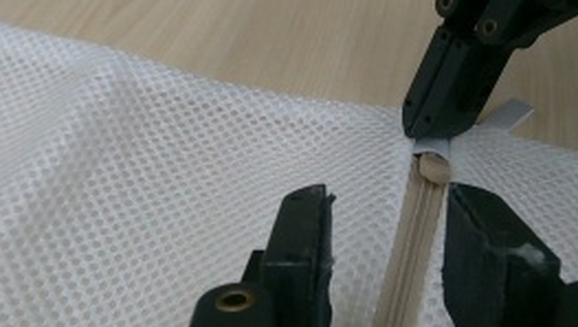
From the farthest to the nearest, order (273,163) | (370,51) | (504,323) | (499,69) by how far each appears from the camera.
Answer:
(370,51) > (273,163) > (499,69) > (504,323)

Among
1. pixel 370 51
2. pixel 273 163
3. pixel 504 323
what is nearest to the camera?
pixel 504 323

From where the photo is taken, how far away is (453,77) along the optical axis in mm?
154

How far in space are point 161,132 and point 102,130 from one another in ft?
0.07

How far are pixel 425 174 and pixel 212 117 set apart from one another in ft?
0.30

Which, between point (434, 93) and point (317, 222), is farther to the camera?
point (434, 93)

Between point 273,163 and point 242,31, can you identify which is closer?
point 273,163

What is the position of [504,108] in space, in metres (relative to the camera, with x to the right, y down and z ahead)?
(0.095, -0.024, 0.201)

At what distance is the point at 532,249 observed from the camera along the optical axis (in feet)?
0.22

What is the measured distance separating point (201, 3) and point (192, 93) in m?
0.07

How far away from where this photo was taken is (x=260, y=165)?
0.619 ft

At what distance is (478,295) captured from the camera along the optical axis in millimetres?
76

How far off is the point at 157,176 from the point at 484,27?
0.421 feet

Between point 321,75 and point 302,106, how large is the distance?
0.03 meters

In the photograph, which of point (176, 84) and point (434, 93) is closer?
point (434, 93)

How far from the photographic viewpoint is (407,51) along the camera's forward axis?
0.23 metres

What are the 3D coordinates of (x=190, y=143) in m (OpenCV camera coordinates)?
(-0.039, -0.008, 0.199)

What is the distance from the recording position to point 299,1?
9.97 inches

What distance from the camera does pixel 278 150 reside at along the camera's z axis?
19.3cm

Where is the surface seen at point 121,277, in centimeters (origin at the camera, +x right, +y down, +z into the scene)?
(-5.5, 3.9, 16.6)

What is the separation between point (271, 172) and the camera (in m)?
0.19

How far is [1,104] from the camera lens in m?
0.21

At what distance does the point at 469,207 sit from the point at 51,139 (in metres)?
0.17
